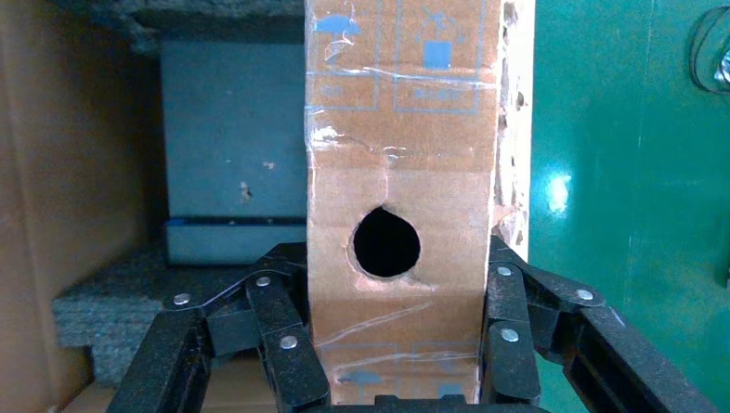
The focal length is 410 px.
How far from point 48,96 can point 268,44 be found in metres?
0.164

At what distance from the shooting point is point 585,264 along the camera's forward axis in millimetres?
403

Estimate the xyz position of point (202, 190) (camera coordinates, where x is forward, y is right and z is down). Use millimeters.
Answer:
(370, -147, -14)

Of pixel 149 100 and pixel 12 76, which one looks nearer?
pixel 12 76

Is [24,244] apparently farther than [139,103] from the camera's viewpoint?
No

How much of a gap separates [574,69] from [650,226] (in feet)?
0.584

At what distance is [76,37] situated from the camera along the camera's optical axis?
30.4cm

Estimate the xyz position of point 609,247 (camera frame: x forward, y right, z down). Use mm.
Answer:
(401, 247, 41)

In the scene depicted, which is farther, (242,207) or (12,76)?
(242,207)

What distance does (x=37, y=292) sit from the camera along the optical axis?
0.936 ft

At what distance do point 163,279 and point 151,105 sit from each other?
17.4cm

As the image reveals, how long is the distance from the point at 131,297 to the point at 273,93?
20.1cm

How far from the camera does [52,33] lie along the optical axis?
28.2 cm

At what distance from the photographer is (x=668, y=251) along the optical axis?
40.4cm

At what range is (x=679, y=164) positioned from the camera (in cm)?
38.4

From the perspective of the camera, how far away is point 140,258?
379 millimetres

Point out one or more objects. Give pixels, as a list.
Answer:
- box (403, 135)

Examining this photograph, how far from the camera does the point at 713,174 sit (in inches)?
15.25
